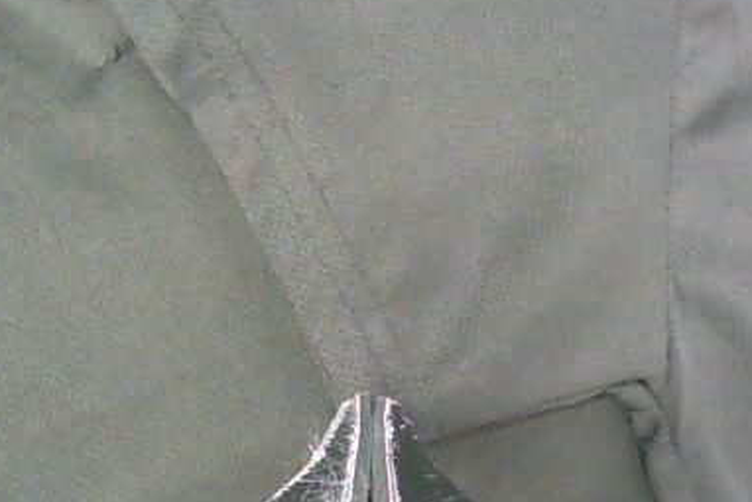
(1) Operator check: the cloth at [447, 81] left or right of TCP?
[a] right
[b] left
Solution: a
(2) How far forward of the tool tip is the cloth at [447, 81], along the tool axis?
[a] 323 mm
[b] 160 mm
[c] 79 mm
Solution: c
